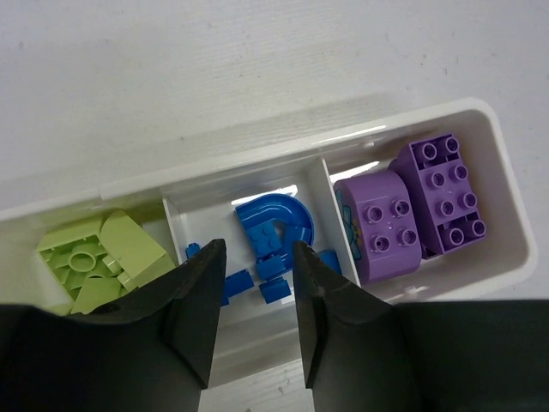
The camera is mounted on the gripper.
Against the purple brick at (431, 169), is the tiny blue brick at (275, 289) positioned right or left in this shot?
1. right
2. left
2
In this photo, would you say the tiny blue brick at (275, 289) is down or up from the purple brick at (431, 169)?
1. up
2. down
2
